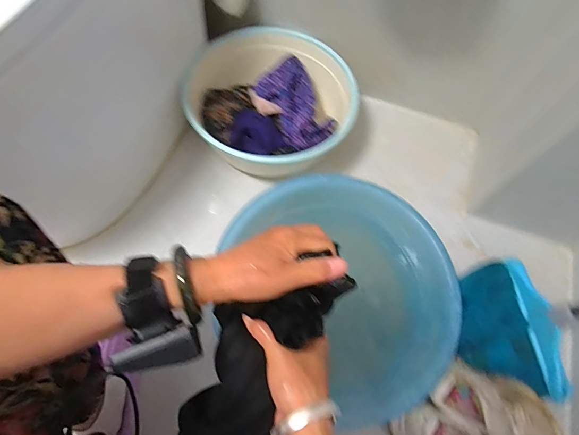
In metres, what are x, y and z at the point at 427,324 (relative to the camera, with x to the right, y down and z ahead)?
(0.232, 0.181, 0.613)

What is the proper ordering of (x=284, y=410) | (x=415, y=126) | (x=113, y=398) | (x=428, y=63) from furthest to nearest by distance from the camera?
1. (x=415, y=126)
2. (x=428, y=63)
3. (x=113, y=398)
4. (x=284, y=410)

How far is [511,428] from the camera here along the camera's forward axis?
0.54m

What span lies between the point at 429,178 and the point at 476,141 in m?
0.16

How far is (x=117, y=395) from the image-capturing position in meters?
0.61

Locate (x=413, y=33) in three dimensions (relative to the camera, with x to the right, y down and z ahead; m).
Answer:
(0.266, -0.394, 0.780)

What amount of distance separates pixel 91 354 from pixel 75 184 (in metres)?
0.46

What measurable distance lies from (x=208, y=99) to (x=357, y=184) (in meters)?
0.40

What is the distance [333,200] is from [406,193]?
250mm

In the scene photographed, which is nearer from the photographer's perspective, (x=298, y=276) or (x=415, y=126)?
(x=298, y=276)

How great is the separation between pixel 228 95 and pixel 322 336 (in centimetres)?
65.7

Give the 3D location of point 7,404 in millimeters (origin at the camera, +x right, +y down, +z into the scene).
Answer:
(-242, 161, 312)

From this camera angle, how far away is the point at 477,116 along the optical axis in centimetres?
88.9

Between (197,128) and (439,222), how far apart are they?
571 millimetres

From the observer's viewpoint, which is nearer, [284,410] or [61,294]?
[61,294]

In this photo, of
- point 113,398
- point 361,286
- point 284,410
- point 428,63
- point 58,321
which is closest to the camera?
point 58,321

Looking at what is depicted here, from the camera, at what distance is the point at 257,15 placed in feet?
2.62

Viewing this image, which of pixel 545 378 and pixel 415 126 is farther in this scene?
pixel 415 126

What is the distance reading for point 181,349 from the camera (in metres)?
0.32

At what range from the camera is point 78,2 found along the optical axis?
457mm

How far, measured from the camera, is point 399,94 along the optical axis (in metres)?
0.91

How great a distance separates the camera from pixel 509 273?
0.75 metres

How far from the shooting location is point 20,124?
0.57m
